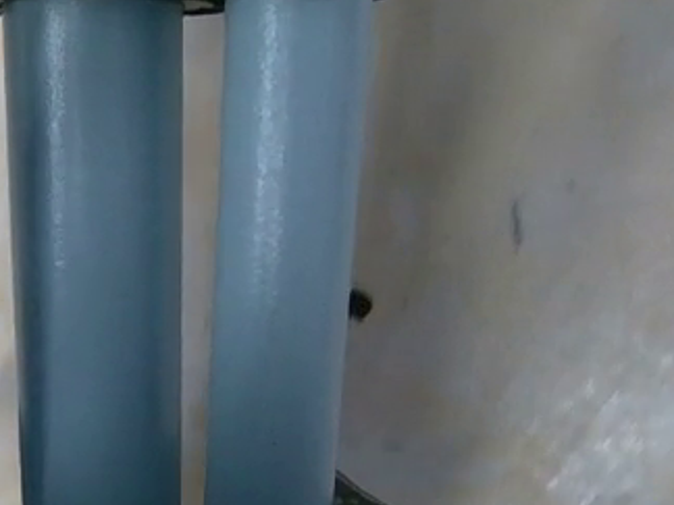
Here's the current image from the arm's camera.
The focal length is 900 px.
Looking at the point at [514, 468] and the point at [279, 100], the one further back is the point at [514, 468].
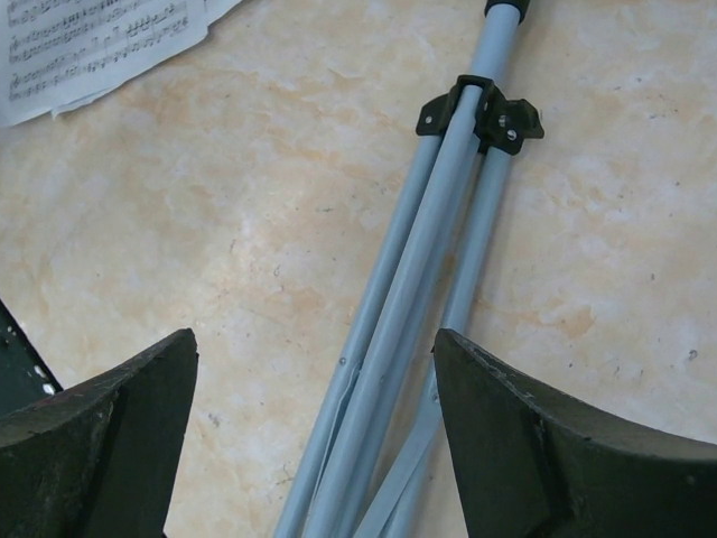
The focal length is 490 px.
Looking at the point at [590, 475] and the point at [305, 362], the one further back is the point at [305, 362].
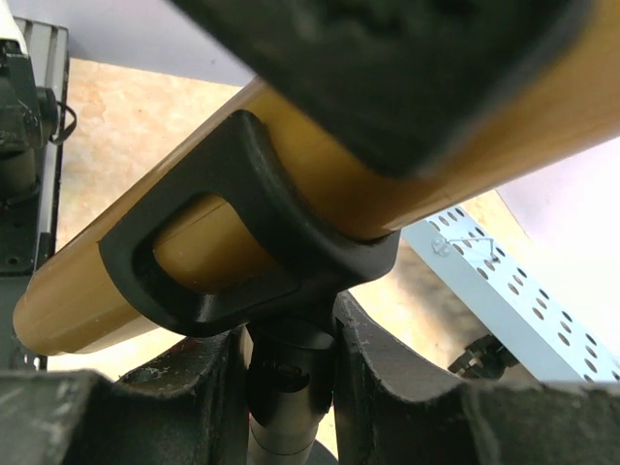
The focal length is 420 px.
Looking at the point at [116, 33] and the point at [19, 170], the one further back is the point at [116, 33].
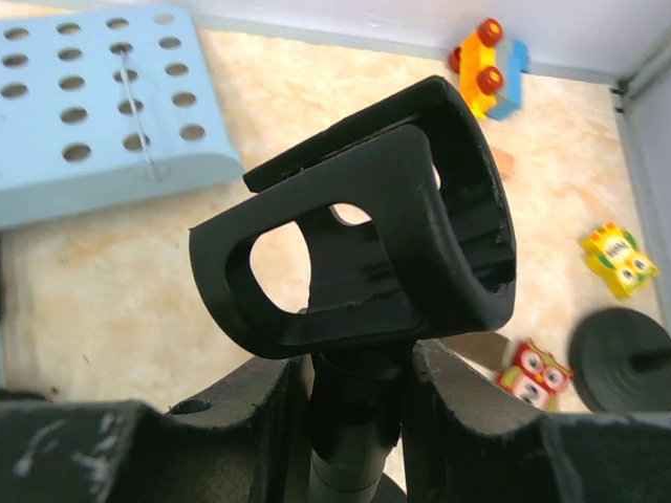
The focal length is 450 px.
Looking at the point at [651, 339] and the point at [364, 322], the one further back is the point at [651, 339].
